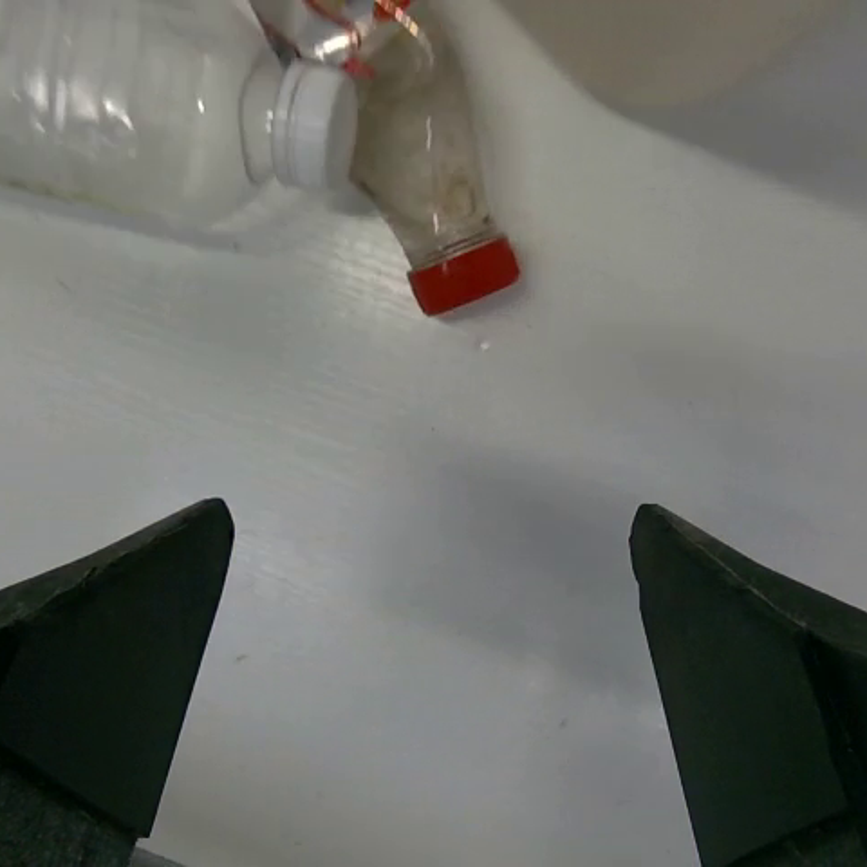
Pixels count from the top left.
The camera is separated from the red cap at (472, 275) by 24.8 centimeters.
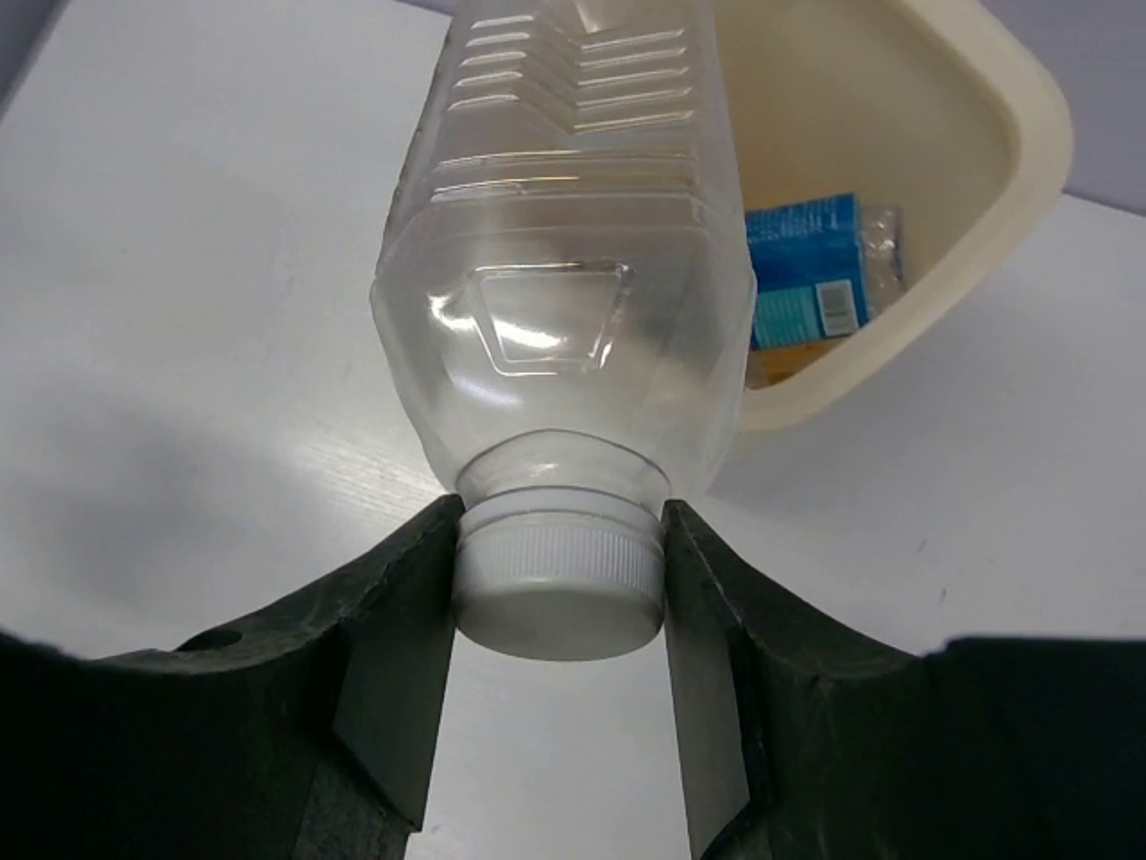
The camera is separated from the white cap by 11.7 centimeters.
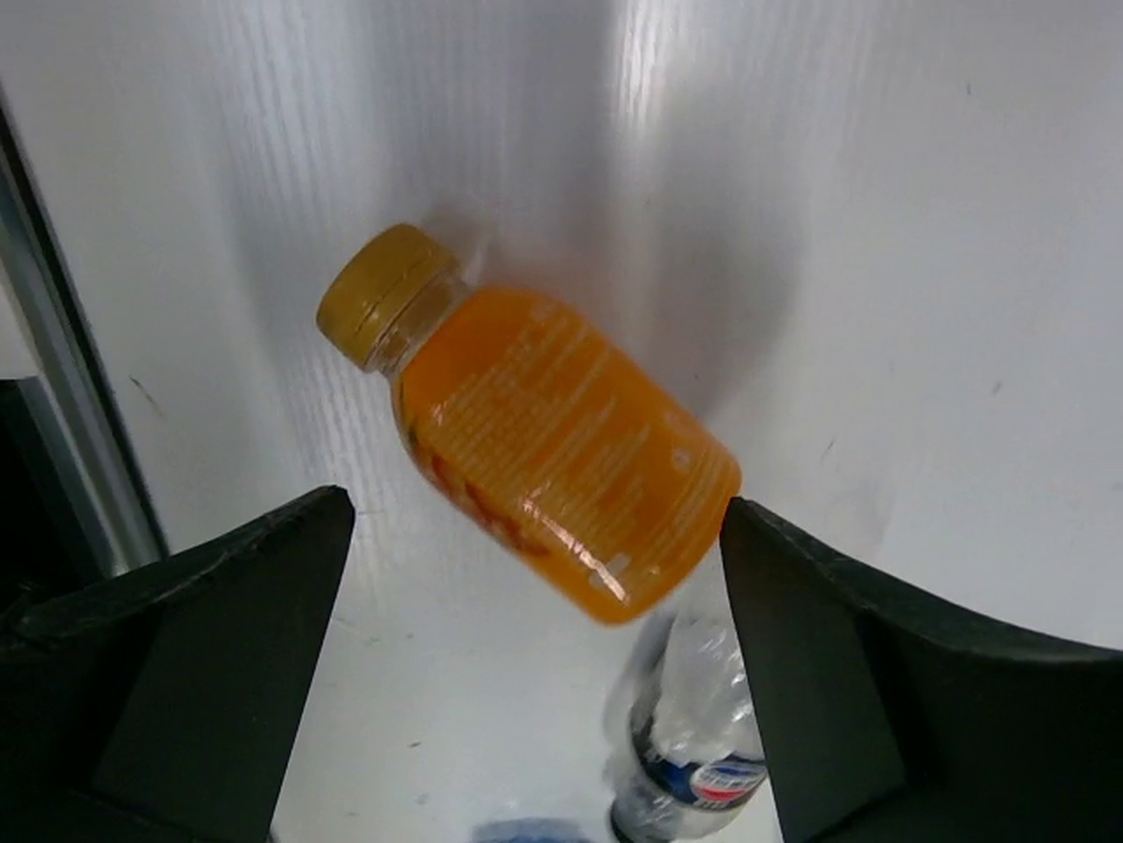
The camera is separated from the bottle at (529, 420) by 16.6 centimeters.
